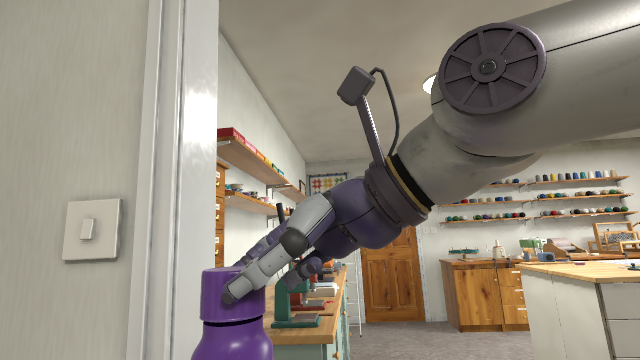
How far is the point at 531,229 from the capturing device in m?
4.10

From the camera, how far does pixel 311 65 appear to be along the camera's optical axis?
6.676ft

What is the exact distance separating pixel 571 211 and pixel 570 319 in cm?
280.7

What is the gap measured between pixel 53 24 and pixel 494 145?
717 mm

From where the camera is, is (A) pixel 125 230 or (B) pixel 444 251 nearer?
(A) pixel 125 230

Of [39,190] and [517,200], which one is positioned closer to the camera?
[39,190]

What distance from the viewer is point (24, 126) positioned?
494 millimetres

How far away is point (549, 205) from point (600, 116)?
503.0 centimetres

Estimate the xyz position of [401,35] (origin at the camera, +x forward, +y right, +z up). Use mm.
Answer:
(1776, 482, 854)

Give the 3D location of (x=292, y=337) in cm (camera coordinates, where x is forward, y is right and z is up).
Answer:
(102.0, -9.3, -53.5)

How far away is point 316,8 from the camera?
153.3cm

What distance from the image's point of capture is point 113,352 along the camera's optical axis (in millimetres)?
411

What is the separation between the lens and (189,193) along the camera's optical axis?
0.47 metres

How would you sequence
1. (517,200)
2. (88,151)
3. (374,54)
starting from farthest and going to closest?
(517,200) → (374,54) → (88,151)

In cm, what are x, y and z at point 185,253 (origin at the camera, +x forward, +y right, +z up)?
(44.7, -20.0, -10.9)

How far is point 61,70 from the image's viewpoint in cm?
50.7

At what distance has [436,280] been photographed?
410.6 cm

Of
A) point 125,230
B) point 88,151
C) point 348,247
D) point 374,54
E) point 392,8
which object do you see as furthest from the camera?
point 374,54

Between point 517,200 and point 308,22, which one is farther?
point 517,200

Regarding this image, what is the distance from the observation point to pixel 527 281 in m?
2.33

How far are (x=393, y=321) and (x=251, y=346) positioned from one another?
170.98 inches

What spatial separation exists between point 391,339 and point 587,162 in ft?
11.95

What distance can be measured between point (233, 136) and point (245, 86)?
2.876 feet
